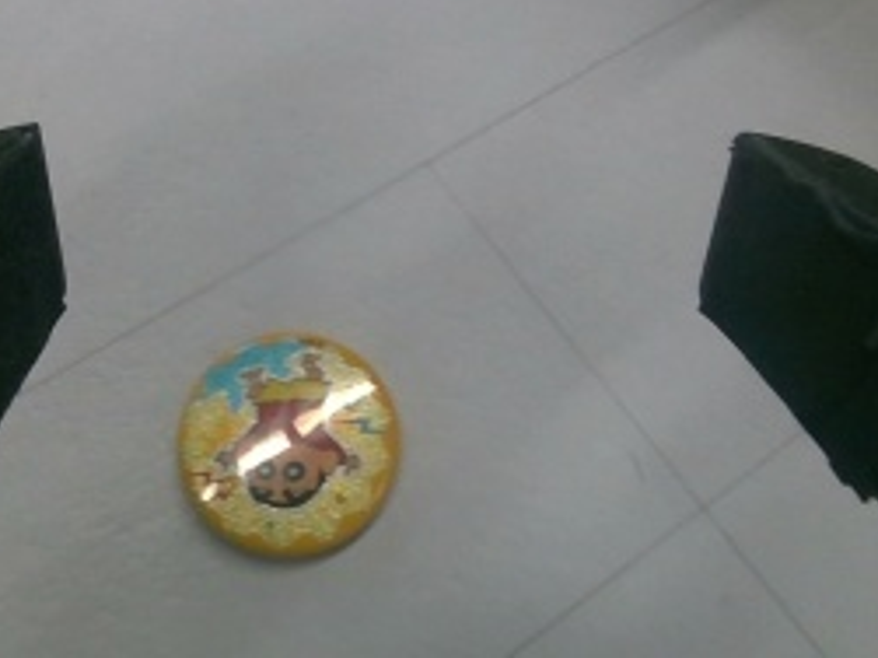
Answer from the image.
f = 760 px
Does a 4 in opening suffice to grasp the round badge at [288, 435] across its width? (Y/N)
Y
